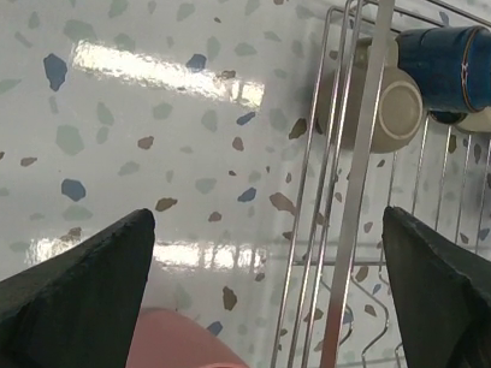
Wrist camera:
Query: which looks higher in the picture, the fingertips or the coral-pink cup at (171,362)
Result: The fingertips.
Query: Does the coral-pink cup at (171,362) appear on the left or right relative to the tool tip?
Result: Left.
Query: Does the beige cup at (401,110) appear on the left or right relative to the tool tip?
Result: Right.
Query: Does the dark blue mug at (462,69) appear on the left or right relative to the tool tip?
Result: Right.
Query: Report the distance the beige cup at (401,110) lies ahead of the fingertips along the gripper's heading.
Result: 5.7 inches.
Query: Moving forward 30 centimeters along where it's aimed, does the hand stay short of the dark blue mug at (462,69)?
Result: No.
